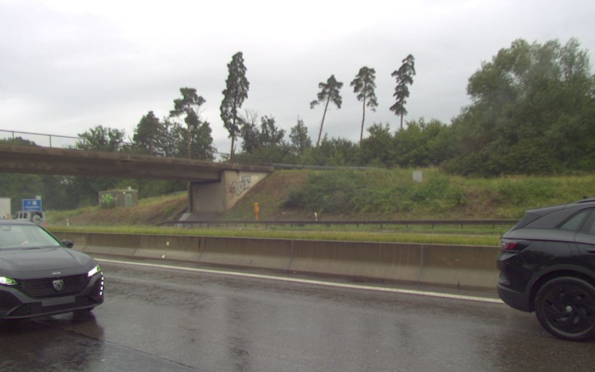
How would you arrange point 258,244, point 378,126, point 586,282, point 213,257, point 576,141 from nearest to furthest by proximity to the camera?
point 586,282
point 258,244
point 213,257
point 576,141
point 378,126

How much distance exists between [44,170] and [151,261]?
27.6 meters

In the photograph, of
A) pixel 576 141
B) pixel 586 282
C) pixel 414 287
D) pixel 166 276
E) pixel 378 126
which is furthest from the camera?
pixel 378 126

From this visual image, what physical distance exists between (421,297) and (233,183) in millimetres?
42916

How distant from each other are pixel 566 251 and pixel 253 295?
891 centimetres

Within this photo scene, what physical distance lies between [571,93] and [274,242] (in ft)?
127

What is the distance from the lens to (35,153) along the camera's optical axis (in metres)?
36.8

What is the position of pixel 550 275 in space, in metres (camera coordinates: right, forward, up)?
(2.92, 5.84, -1.01)

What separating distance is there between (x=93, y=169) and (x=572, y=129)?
131ft

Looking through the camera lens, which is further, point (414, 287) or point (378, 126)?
point (378, 126)

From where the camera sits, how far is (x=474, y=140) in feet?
159

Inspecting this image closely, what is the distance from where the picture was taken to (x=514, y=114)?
46481mm

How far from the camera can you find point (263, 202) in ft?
165

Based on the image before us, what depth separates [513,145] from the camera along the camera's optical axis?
43.9 metres

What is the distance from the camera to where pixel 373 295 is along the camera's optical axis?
1086cm

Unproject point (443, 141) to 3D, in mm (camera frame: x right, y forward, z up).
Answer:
(18769, 65579, 5539)

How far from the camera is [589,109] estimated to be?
139 ft

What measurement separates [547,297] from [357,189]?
40.1 meters

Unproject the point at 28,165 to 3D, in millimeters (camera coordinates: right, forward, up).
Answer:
(-20497, 37847, 1505)

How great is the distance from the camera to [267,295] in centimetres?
1306

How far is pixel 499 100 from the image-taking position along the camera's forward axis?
159 feet

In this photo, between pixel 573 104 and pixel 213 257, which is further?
pixel 573 104

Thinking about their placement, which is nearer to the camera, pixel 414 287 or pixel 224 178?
pixel 414 287
